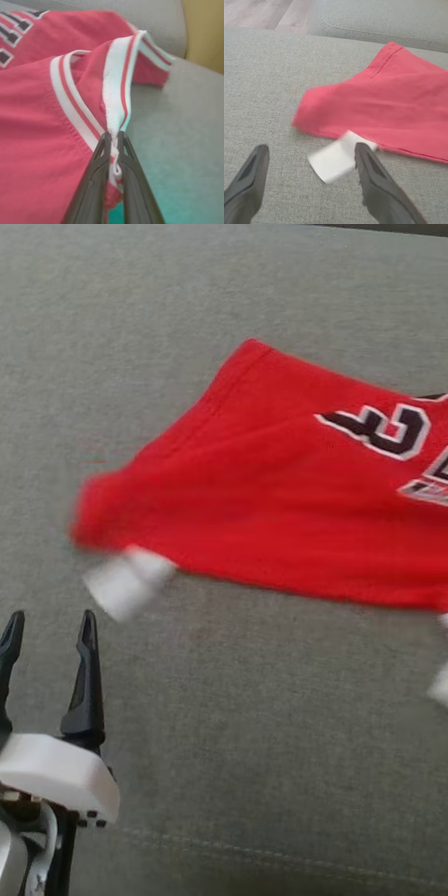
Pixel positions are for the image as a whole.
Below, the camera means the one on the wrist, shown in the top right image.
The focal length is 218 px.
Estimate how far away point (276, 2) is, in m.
1.814
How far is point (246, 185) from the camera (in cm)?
7.8
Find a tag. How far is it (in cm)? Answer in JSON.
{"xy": [337, 160], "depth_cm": 18.3}
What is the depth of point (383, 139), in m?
0.198
